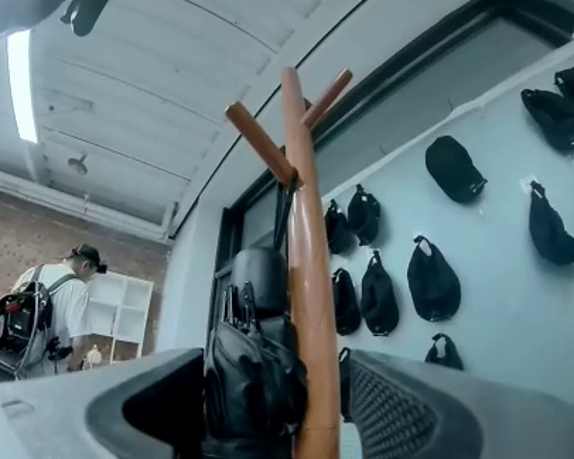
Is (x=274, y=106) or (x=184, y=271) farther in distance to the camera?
(x=184, y=271)

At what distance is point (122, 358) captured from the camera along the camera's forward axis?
5.128ft

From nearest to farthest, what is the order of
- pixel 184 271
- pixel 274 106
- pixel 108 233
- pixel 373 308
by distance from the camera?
pixel 373 308
pixel 274 106
pixel 184 271
pixel 108 233

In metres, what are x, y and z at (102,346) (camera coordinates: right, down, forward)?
(-1.793, 1.122, 1.479)

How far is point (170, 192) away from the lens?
2278 mm

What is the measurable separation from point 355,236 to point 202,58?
1465mm

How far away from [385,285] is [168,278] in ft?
7.50

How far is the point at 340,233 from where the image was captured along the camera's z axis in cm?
90.7

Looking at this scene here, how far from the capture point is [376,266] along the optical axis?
2.418 ft

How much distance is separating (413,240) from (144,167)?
235.5 cm

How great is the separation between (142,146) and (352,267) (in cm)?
205.1

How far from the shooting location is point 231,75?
129.9cm

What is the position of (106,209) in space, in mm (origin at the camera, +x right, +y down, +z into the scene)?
(-2035, -262, 1976)

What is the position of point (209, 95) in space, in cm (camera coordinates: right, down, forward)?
(-55.2, -100.5, 140.3)

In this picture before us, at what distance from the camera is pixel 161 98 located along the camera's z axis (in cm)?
135.7

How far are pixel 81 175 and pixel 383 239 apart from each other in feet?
9.87

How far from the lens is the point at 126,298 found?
184.1cm

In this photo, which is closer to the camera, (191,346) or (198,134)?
(191,346)

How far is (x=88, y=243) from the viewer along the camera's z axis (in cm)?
193.6

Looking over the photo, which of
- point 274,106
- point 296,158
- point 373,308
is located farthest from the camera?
point 274,106

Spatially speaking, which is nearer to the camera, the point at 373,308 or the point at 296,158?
the point at 296,158

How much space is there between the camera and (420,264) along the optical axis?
600mm

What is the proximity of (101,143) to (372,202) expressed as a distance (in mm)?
2347
